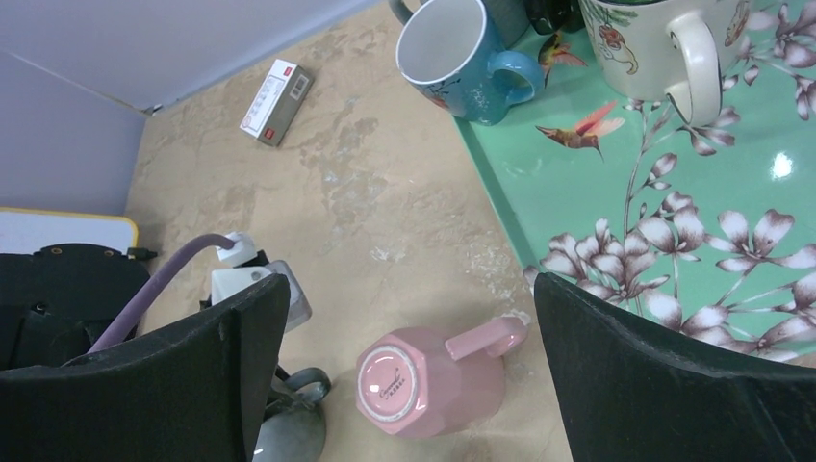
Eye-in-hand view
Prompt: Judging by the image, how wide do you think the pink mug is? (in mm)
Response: 69 mm

